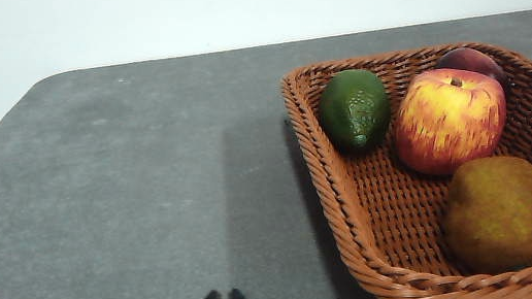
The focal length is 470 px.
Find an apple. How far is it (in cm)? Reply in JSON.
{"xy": [452, 110], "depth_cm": 30.3}
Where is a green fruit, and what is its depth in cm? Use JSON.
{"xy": [354, 108], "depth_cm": 35.5}
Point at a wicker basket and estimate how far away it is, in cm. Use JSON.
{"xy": [384, 210], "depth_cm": 31.7}
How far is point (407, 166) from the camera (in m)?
0.34
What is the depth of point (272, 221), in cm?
34.0
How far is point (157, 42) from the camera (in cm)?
68.9
